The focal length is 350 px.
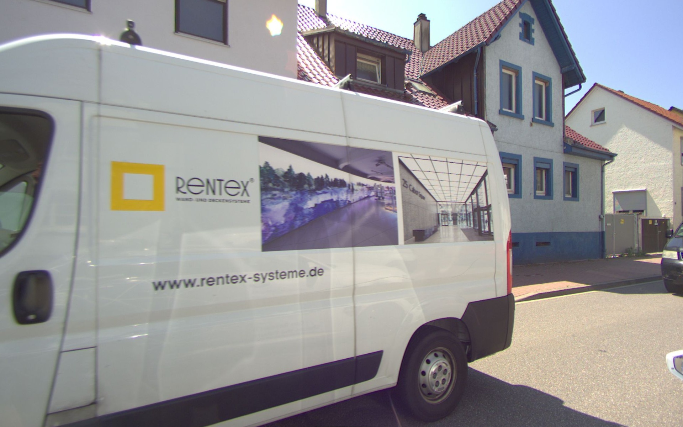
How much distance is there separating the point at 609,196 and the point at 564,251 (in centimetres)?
1099

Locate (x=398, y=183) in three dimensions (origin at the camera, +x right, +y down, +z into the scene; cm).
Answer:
(41, -23, 260)

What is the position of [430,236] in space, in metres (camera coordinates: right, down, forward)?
(0.67, 0.15, 2.70)

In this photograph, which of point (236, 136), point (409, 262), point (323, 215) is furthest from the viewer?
point (409, 262)

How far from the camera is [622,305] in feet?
21.8

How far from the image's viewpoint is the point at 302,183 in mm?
2212

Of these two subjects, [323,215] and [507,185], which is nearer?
[323,215]

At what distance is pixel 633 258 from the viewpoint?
1412cm

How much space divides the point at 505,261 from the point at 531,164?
11415 millimetres

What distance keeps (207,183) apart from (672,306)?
8.39 metres

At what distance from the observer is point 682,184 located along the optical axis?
64.8 feet

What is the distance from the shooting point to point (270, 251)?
6.72 ft

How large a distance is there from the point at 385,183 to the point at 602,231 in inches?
700

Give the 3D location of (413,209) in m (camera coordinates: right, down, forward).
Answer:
(0.52, -0.05, 2.65)

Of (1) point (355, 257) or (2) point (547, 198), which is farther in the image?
(2) point (547, 198)

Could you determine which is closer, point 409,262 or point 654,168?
point 409,262

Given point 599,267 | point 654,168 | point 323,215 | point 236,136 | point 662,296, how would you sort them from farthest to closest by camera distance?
1. point 654,168
2. point 599,267
3. point 662,296
4. point 323,215
5. point 236,136

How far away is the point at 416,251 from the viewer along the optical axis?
262 centimetres

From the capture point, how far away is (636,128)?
20416 millimetres

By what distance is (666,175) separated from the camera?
757 inches

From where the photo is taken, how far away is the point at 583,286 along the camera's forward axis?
8585 millimetres

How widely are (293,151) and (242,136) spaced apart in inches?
12.6

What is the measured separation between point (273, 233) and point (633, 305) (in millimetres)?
7543
